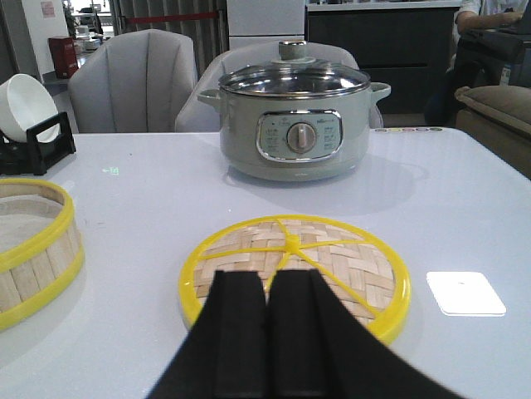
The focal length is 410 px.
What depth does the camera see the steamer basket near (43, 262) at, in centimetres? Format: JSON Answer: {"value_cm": 38.5}
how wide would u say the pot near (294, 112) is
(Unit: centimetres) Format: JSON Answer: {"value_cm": 25.6}
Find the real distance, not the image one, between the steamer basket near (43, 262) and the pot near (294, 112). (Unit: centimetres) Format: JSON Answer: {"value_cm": 34.4}
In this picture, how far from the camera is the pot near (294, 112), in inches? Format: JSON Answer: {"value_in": 21.7}
